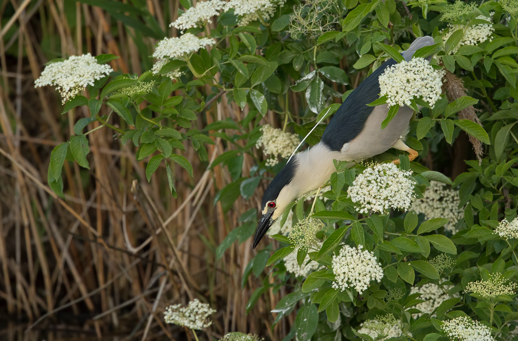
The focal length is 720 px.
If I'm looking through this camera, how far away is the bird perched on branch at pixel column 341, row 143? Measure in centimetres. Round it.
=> 151
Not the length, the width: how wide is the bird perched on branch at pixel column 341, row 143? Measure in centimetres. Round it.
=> 17
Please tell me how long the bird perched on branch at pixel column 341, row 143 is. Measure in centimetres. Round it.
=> 56
